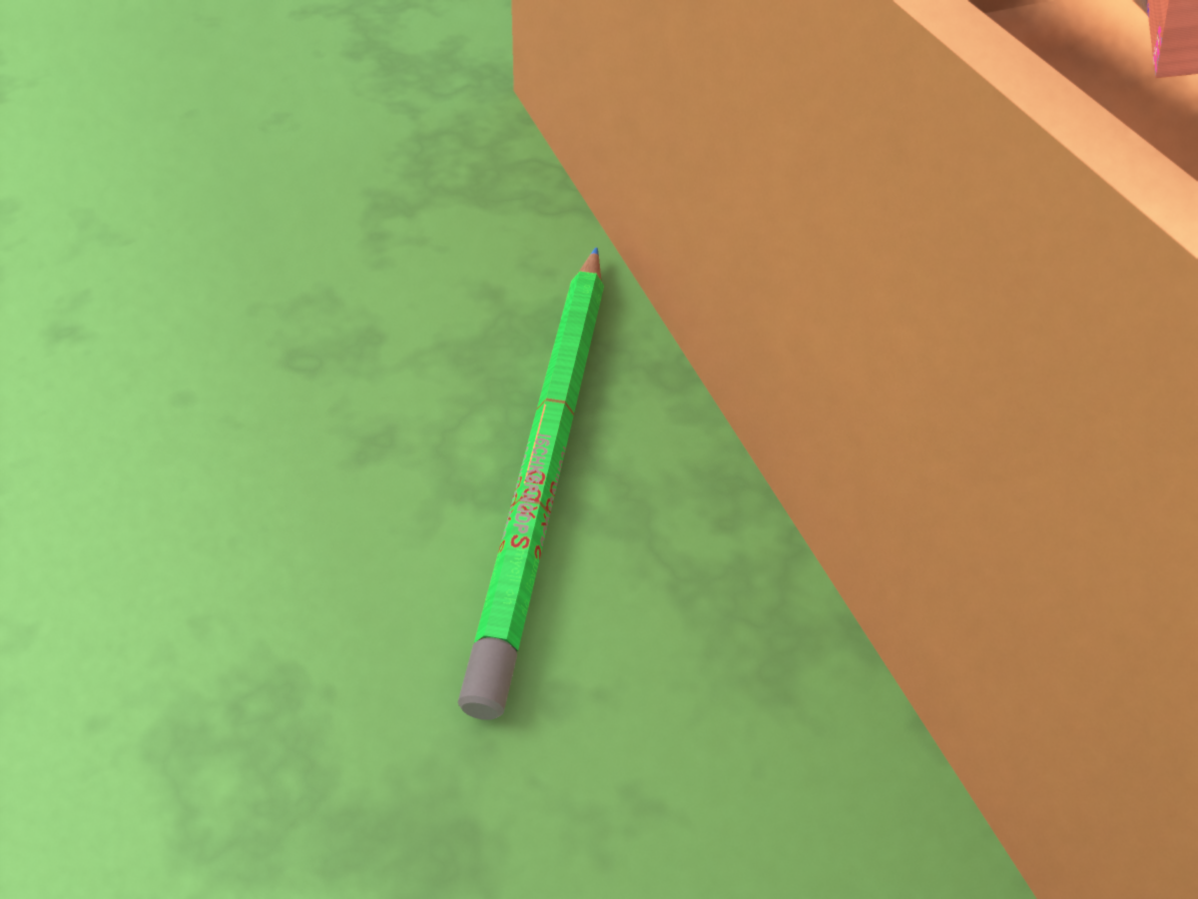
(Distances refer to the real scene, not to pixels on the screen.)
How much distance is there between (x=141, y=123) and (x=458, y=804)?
10.06 inches

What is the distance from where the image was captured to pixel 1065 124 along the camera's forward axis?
136 millimetres

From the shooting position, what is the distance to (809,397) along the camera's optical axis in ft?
0.707

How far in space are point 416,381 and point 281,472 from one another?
0.043 m

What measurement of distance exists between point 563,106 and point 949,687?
0.206 m

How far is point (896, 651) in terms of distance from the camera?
0.692ft

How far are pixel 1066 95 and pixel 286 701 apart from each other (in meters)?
0.177

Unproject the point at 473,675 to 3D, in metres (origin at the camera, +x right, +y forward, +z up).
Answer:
(-0.025, 0.201, -0.045)

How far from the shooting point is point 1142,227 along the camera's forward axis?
4.90 inches

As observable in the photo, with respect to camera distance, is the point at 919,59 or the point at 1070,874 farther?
the point at 1070,874

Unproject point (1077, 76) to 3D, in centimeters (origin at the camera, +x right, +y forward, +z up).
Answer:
(17.6, 37.0, 13.7)

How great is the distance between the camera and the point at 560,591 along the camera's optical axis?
0.225 meters

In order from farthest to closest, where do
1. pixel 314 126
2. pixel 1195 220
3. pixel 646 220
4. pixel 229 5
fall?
pixel 229 5
pixel 314 126
pixel 646 220
pixel 1195 220

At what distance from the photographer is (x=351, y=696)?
20.7cm

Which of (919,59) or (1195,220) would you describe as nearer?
(1195,220)

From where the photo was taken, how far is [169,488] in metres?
0.238

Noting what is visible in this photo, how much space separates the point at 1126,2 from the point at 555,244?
0.279 m

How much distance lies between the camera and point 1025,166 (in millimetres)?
140

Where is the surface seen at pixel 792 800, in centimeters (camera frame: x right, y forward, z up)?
(3.8, 19.7, -6.9)

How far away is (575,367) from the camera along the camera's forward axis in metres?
0.258

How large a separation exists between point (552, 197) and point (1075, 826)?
22.5 cm

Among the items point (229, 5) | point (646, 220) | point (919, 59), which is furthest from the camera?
point (229, 5)
